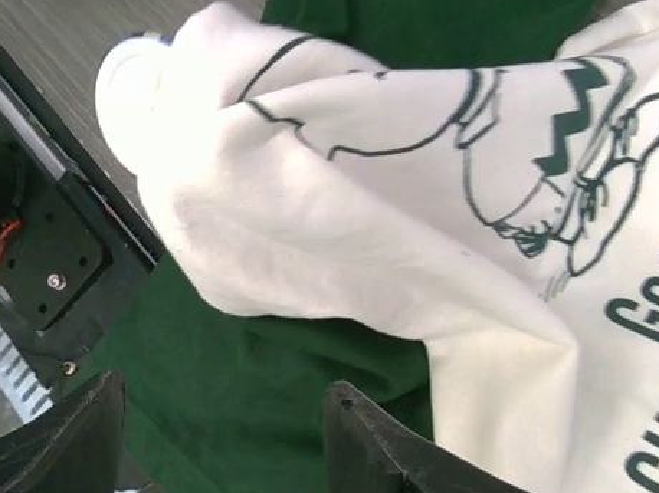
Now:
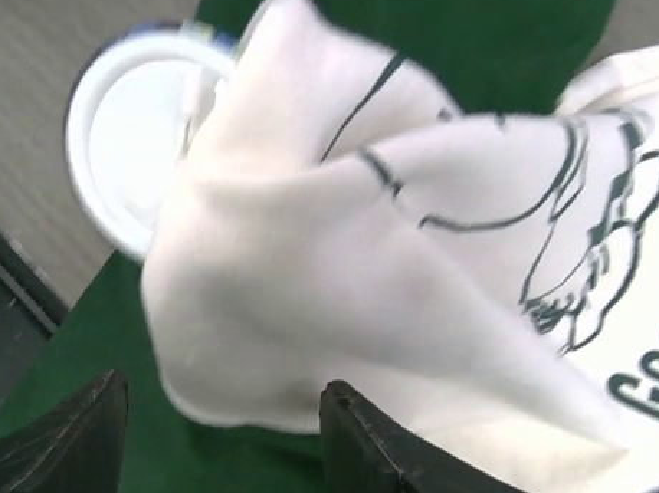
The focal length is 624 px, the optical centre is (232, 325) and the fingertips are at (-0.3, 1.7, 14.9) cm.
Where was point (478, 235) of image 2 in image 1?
[385, 158]
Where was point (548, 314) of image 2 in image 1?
[530, 238]
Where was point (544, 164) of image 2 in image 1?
[437, 103]
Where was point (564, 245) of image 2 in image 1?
[495, 171]
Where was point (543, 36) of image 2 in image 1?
out of view
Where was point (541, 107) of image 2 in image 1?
[545, 56]
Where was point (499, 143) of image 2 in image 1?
[385, 94]
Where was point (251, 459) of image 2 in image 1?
[291, 359]
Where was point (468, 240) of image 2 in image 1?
[381, 163]
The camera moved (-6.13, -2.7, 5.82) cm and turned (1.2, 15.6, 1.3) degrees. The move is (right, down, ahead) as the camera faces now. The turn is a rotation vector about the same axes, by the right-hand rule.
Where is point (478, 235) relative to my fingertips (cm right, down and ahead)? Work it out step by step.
In image 1: (385, 158)
Lens distortion: small
Corrected for the turn = (385, 158) rotated by (-1.2, -15.6, -1.3) degrees = (208, 175)
Disparity in x = 208 - 478 = -270 px
Pixels from centre = 208 - 232 = -24 px
Depth = (focal length * move right - pixels from centre * move ahead) / disparity = (624 * (-6.13) - (-24) * 5.82) / (-270) = (-3825.12 - (-139.68)) / (-270) = -3685.44 / (-270) = 13.6 cm
Right of the camera = (x - centre x) * depth / focal length = (478 - 232) * 13.6 / 624 = 5.4 cm
Down from the camera = (y - centre y) * depth / focal length = (235 - 325) * 13.6 / 624 = -2.0 cm
Offset = (right, down, depth) - fingertips = (5.4, -2.0, 13.6) - (-0.3, 1.7, 14.9) = (5.7, -3.7, -1.3) cm
Between the fingers? no
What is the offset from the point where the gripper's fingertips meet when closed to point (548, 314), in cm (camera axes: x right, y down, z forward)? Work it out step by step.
In image 1: (530, 238)
Lens distortion: small
Corrected for the turn = (530, 238) rotated by (-1.2, -15.6, -1.3) degrees = (339, 254)
Disparity in x = 339 - 548 = -209 px
Pixels from centre = 339 - 232 = 107 px
Depth = (focal length * move right - pixels from centre * move ahead) / disparity = (624 * (-6.13) - 107 * 5.82) / (-209) = (-3825.12 - 622.74) / (-209) = -4447.86 / (-209) = 21.3 cm
Right of the camera = (x - centre x) * depth / focal length = (548 - 232) * 21.3 / 624 = 10.8 cm
Down from the camera = (y - centre y) * depth / focal length = (314 - 325) * 21.3 / 624 = -0.4 cm
Offset = (right, down, depth) - fingertips = (10.8, -0.4, 21.3) - (-0.3, 1.7, 14.9) = (11.1, -2.1, 6.4) cm
Between the fingers? no
